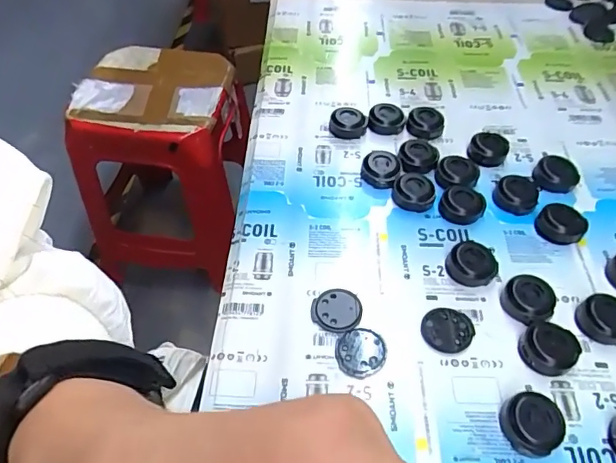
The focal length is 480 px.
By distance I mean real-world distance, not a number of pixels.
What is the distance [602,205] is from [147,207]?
123.8 cm

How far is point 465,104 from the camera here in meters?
0.426

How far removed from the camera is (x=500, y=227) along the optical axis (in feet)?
1.119

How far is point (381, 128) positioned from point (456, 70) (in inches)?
4.79

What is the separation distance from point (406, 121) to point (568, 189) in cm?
13.5

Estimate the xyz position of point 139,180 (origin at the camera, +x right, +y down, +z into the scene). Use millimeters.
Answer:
(-470, -142, 1345)

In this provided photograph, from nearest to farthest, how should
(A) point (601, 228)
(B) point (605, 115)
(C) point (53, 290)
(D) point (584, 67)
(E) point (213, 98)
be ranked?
(C) point (53, 290) → (A) point (601, 228) → (B) point (605, 115) → (D) point (584, 67) → (E) point (213, 98)

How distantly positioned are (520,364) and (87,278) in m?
0.237

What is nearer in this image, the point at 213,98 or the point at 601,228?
the point at 601,228

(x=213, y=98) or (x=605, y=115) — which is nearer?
(x=605, y=115)

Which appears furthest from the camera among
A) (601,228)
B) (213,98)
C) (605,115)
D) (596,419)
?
(213,98)

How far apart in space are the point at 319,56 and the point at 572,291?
1.029ft

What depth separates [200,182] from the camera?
0.888 meters

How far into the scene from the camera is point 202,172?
2.839ft

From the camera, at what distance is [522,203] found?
34.6 centimetres

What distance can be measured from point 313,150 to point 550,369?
229 millimetres

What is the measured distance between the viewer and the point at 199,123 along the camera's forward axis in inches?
34.32

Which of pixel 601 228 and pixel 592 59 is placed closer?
pixel 601 228

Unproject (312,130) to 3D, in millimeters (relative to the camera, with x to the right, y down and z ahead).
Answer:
(3, -84, 405)

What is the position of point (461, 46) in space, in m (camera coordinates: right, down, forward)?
(0.154, -0.186, 0.486)

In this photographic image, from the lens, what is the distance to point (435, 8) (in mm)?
529

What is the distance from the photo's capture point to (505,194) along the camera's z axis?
349 millimetres

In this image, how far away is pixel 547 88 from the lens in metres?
0.440
